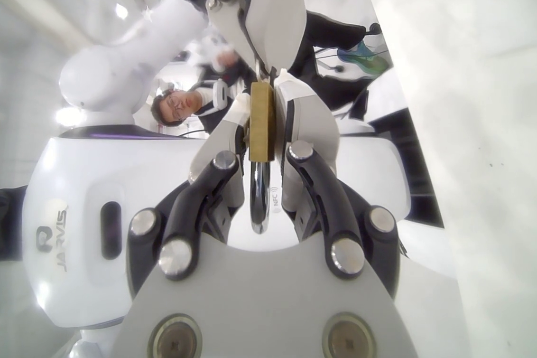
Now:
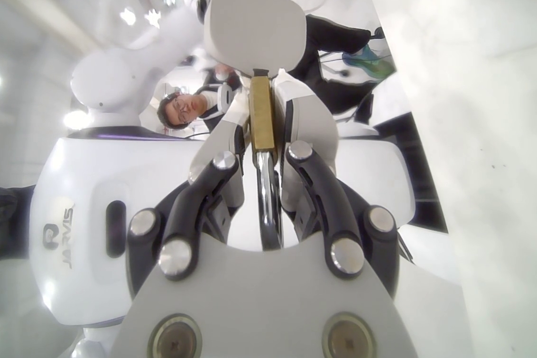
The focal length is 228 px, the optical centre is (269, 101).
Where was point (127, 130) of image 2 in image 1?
[122, 129]
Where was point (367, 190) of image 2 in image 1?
[364, 187]
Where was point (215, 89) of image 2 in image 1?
[210, 85]
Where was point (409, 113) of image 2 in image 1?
[405, 109]
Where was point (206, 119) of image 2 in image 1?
[201, 116]
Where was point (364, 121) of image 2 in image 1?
[359, 118]
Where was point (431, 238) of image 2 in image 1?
[427, 232]
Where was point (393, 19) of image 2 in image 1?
[391, 16]
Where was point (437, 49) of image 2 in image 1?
[435, 47]
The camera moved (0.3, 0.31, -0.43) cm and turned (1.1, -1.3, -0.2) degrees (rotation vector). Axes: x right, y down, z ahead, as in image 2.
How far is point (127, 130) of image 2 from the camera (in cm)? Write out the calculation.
Same point in image 1: (122, 129)
Lens distortion: small
With the camera's turn undone = (122, 129) rotated by (-1.1, 1.3, 0.2) degrees = (129, 133)
Shift in y = 133 − 130 = 3 px, too small to triangulate
Depth ≈ 38.2 cm
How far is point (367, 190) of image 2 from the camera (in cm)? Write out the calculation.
Same point in image 1: (364, 187)
Lens distortion: small
With the camera's turn undone = (364, 187) rotated by (-1.1, 1.3, 0.2) degrees = (371, 193)
Shift in x = 371 − 367 = 4 px, too small to triangulate
Depth ≈ 36.4 cm
